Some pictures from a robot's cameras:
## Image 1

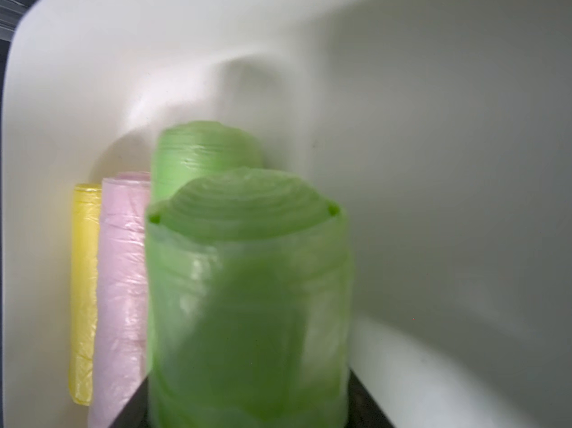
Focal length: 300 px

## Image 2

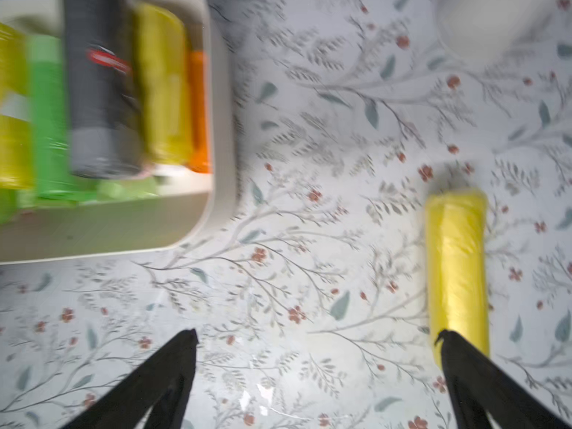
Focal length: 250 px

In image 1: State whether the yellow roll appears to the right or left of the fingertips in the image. Left
